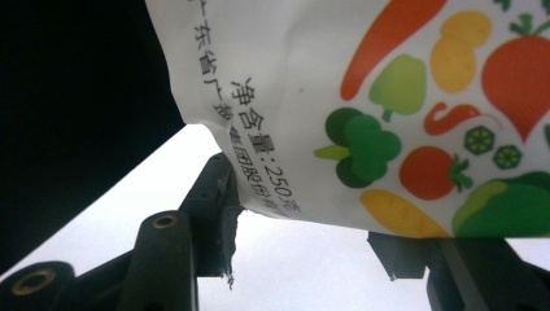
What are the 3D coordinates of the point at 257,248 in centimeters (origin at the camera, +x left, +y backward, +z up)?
(1.4, -23.1, -7.6)

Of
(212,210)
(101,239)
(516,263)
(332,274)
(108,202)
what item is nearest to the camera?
(516,263)

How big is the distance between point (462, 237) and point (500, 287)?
0.043 ft

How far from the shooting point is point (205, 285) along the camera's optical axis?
0.215 m

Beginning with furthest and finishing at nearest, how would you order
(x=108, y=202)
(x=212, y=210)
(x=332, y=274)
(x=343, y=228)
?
(x=108, y=202)
(x=343, y=228)
(x=332, y=274)
(x=212, y=210)

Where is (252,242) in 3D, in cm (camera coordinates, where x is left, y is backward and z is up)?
(1.9, -23.7, -7.4)

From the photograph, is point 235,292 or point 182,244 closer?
point 182,244

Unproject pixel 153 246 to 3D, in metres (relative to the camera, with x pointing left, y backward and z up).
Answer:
(0.027, -0.062, -0.020)

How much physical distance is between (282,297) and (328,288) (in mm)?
32

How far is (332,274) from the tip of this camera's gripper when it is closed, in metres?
0.115

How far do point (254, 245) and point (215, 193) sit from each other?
0.166m

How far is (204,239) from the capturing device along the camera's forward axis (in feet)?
0.255

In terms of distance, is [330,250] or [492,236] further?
[330,250]

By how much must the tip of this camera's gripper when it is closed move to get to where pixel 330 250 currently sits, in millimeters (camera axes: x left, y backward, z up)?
(-32, -97, -64)

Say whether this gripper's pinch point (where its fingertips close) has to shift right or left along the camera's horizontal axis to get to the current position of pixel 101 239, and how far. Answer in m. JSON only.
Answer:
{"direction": "left", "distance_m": 0.193}

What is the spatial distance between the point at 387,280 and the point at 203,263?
14.4 cm

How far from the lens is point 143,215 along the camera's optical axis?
31.5cm

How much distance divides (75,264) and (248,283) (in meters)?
0.190

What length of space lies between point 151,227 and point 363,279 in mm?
159

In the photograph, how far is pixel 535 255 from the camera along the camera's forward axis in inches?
6.56

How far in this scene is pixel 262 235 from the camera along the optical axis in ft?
0.789

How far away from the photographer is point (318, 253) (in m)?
0.211

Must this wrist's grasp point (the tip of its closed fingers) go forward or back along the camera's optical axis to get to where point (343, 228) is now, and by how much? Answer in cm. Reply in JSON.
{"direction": "forward", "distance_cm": 11.0}

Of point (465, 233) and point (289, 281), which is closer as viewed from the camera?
point (465, 233)

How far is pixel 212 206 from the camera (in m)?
0.077

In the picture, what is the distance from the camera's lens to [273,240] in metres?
0.233

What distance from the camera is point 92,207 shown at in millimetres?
359
